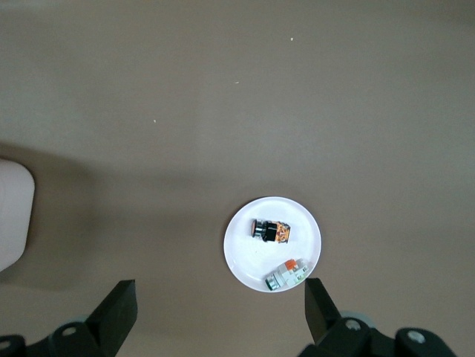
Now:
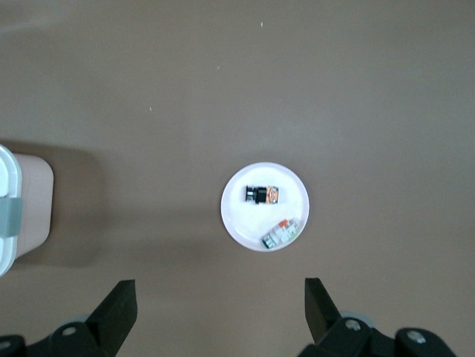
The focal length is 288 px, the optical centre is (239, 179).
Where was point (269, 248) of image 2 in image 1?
[273, 290]
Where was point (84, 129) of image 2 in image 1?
[75, 136]
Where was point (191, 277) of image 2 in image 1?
[182, 312]
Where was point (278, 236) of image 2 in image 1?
[284, 278]
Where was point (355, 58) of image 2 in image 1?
[389, 90]
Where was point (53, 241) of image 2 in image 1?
[28, 259]
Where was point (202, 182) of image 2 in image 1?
[205, 209]
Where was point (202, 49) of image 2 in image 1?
[220, 59]
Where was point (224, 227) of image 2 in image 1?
[225, 261]
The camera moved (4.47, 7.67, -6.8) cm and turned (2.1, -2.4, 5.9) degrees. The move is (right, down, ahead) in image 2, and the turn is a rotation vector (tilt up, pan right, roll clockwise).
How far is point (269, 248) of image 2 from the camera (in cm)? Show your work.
Match in image 1: (273, 290)
Lens distortion: small
Corrected for the turn = (273, 290) rotated by (-2.1, 2.4, -5.9) degrees = (298, 298)
Parallax in y = 298 - 248 = 50 px
Pixels from centre = 298 - 179 = 119 px
Depth = (focal length × move down - pixels from centre × move ahead) / parallax = (288 × 7.67 - 119 × (-6.8)) / 50 = (2208.96 - (-809.2)) / 50 = 3018.16 / 50 = 60.4 cm
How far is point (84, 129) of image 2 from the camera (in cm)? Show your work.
Match in image 1: (75, 136)
Lens distortion: small
Corrected for the turn = (75, 136) rotated by (-2.1, 2.4, -5.9) degrees = (88, 164)
Parallax in y = 164 - 129 = 35 px
Pixels from centre = 164 - 179 = -15 px
Depth = (focal length × move down - pixels from centre × move ahead) / parallax = (288 × 7.67 - (-15) × (-6.8)) / 35 = (2208.96 - 102) / 35 = 2106.96 / 35 = 60.2 cm
